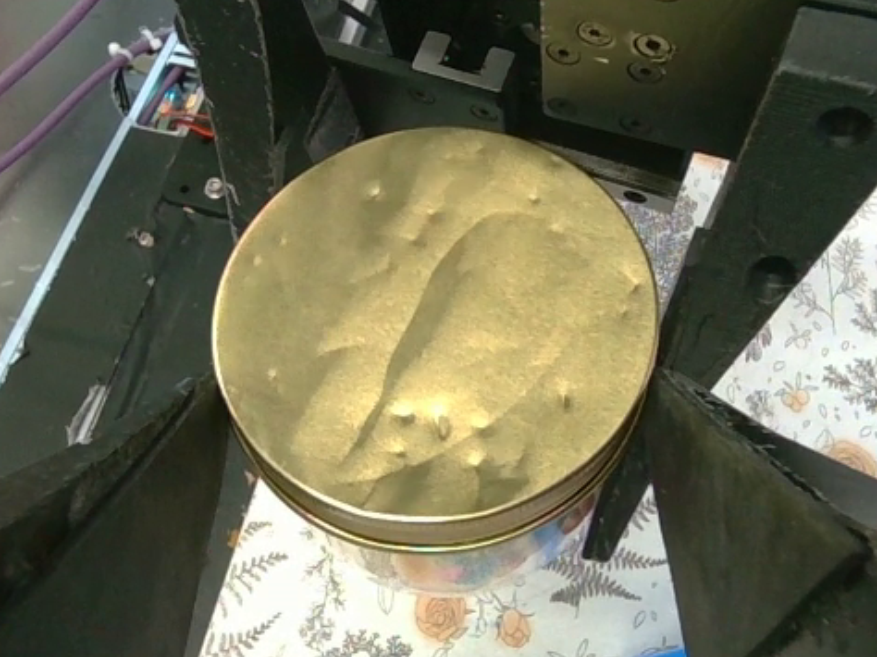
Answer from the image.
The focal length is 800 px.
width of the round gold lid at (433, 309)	7.8 centimeters.
